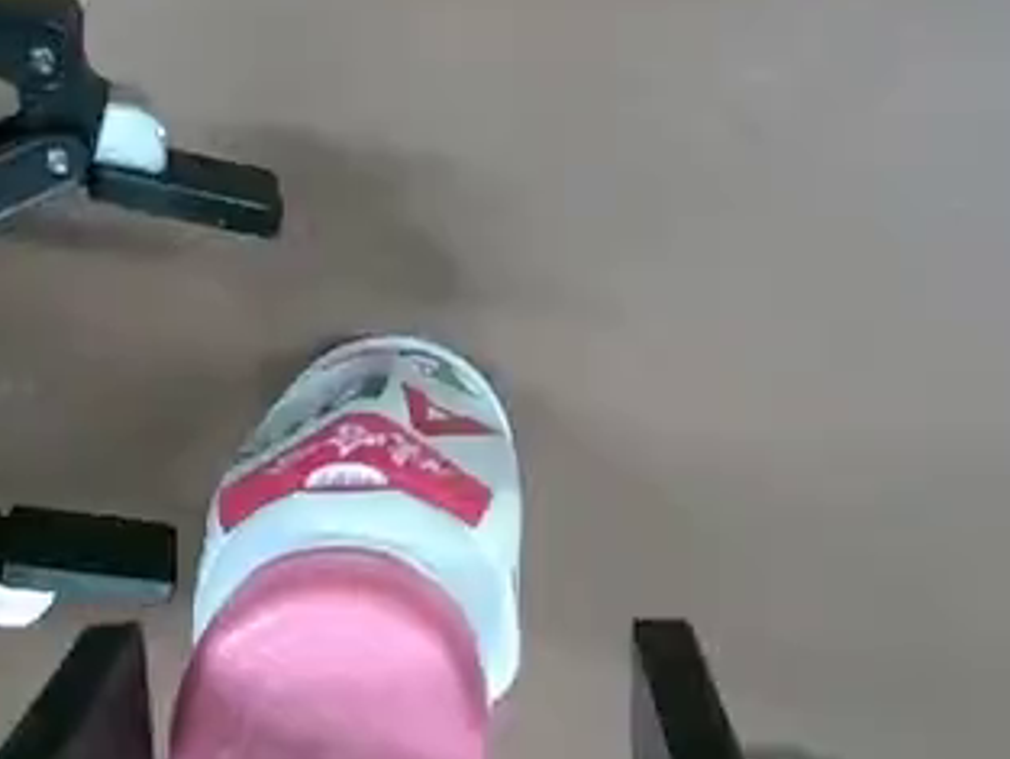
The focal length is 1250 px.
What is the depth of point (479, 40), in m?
0.355
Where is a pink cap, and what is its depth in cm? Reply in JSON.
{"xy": [327, 741], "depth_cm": 14.2}
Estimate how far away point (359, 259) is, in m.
0.354
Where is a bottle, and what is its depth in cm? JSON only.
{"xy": [356, 573], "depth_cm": 14.5}
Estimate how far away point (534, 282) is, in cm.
35.5
